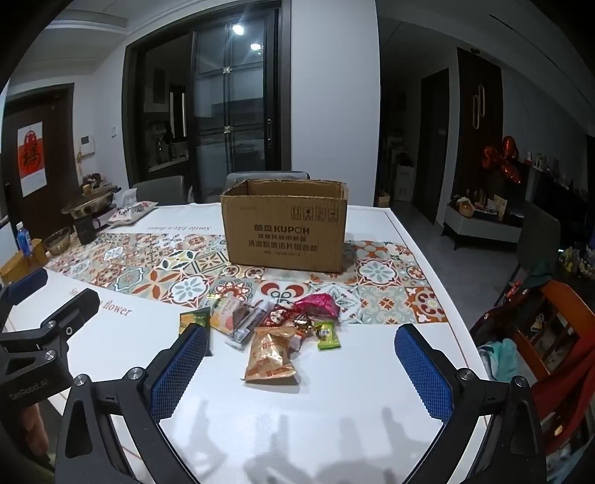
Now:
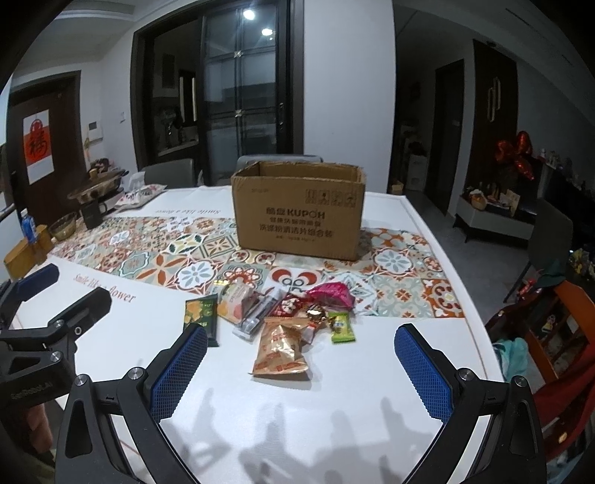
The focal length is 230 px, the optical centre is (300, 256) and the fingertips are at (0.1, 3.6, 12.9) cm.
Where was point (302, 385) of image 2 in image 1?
[291, 389]
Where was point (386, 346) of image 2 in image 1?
[372, 351]
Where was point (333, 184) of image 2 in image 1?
[316, 200]
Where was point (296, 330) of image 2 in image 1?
[284, 338]
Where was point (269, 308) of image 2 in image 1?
[258, 319]
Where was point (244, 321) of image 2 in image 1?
[236, 331]
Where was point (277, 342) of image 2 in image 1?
[266, 349]
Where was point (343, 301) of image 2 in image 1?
[329, 310]
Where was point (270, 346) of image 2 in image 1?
[260, 353]
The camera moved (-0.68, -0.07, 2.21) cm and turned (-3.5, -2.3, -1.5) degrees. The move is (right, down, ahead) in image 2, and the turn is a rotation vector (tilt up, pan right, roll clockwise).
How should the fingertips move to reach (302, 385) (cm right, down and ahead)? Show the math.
In image 1: (291, 389)
Lens distortion: too large to triangulate
Depth by eye ≈ 22.9 cm
Right of the camera ≈ 0.1 cm
Down from the camera ≈ 14.5 cm
From the fingertips = (right, down, depth) − fingertips = (0.1, 14.5, 22.9) − (0.1, 3.6, 12.9) = (0.0, 10.9, 10.0) cm
Between the fingers? no
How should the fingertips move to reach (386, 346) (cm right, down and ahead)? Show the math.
In image 1: (372, 351)
Lens distortion: too large to triangulate
Depth by eye ≈ 26.9 cm
Right of the camera ≈ 11.2 cm
Down from the camera ≈ 11.7 cm
From the fingertips = (right, down, depth) − fingertips = (11.2, 11.7, 26.9) − (0.1, 3.6, 12.9) = (11.1, 8.1, 14.0) cm
Between the fingers? no
